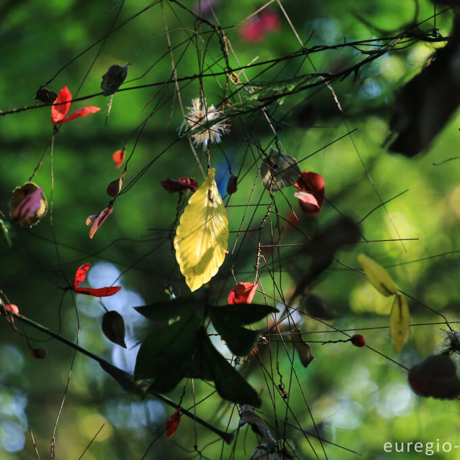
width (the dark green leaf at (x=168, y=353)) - 0.026 m
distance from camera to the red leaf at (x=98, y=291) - 0.378 m
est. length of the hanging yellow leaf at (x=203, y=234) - 0.067 m
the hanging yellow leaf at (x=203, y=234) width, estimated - 0.028 m
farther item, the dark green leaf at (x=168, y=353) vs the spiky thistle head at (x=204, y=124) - the spiky thistle head
